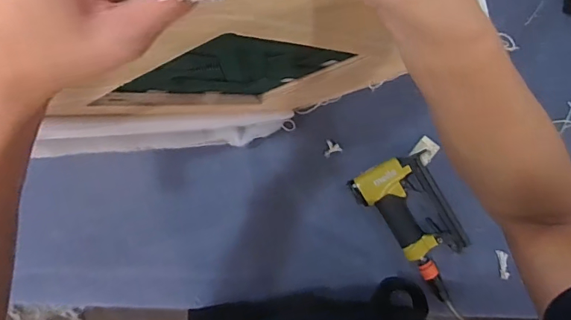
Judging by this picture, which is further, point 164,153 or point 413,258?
point 164,153

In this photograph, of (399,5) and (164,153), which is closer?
(399,5)

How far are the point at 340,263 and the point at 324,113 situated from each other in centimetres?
26.3

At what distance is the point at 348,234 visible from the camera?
2.536 ft

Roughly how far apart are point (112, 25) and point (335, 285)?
2.071 ft

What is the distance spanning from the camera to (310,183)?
78.5cm

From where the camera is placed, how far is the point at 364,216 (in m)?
0.766

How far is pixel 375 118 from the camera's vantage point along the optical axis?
729mm

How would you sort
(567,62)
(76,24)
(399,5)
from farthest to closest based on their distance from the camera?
(567,62) → (76,24) → (399,5)

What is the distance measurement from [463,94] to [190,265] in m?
0.656

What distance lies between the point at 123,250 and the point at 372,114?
1.619ft

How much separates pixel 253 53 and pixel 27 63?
0.231 m

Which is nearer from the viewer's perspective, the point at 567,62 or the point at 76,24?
the point at 76,24

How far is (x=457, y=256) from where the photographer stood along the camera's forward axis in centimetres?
72.3

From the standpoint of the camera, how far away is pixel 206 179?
793 mm

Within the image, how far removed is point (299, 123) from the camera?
0.771 metres

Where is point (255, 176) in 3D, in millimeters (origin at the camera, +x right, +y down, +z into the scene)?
(-48, 30, 793)

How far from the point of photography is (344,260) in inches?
30.41

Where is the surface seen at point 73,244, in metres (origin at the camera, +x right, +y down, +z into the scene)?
(-0.359, 0.148, 0.847)

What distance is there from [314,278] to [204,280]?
190 millimetres

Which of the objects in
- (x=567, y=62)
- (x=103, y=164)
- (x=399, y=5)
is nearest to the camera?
(x=399, y=5)

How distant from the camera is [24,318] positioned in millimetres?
1697

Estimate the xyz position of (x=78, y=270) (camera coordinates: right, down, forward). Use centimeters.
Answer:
(-35.0, 19.3, 84.4)
